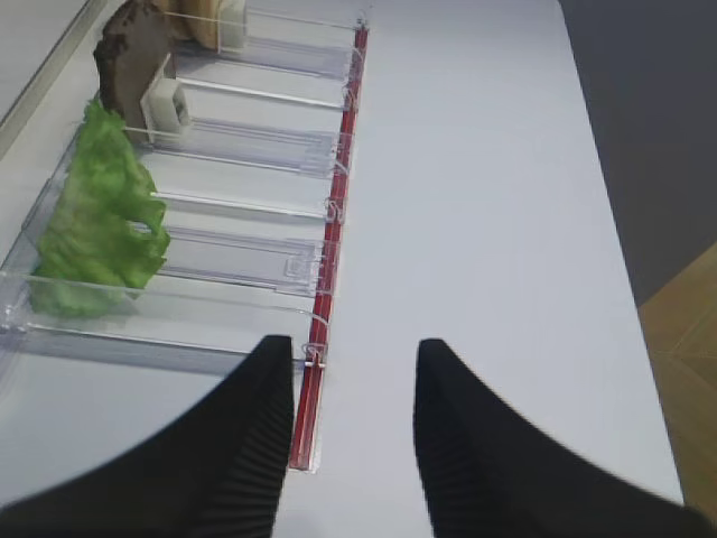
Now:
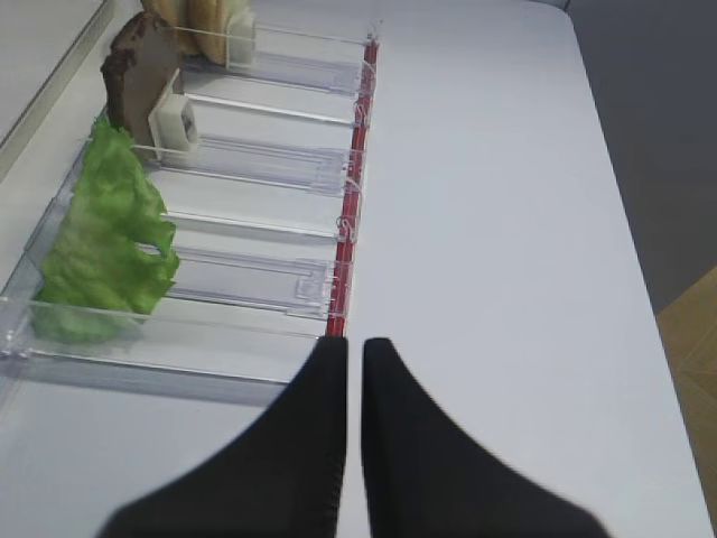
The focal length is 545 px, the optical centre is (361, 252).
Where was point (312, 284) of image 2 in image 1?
[300, 262]
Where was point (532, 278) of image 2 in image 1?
[514, 257]
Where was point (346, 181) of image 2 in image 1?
[335, 163]
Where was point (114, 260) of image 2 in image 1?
[108, 238]
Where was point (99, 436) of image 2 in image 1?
[95, 405]
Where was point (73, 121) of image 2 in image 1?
[68, 105]
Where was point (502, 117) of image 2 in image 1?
[489, 101]
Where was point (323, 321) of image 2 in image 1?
[311, 298]
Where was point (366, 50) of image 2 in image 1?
[356, 35]
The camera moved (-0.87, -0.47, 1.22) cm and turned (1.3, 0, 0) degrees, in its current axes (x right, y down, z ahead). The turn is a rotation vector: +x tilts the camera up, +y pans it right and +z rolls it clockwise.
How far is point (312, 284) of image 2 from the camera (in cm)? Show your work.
Same point in image 1: (300, 262)
Lens distortion: small
Corrected for the turn = (300, 262) rotated by (-1.3, 0, 0) degrees = (300, 274)
Parallax in x = 300 - 312 = -12 px
Pixels from centre = 300 - 361 = -61 px
Depth = (focal length · move right - pixels from centre · move ahead) / parallax = (545 · (-0.87) - (-61) · 1.22) / (-12) = (-474.15 - (-74.42)) / (-12) = -399.73 / (-12) = 33.3 cm
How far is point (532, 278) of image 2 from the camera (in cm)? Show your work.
Same point in image 1: (514, 257)
Lens distortion: small
Corrected for the turn = (514, 257) rotated by (-1.3, 0, 0) degrees = (514, 269)
Parallax in x = 514 - 532 = -18 px
Pixels from centre = 514 - 361 = 153 px
Depth = (focal length · move right - pixels from centre · move ahead) / parallax = (545 · (-0.87) - 153 · 1.22) / (-18) = (-474.15 - 186.66) / (-18) = -660.81 / (-18) = 36.7 cm
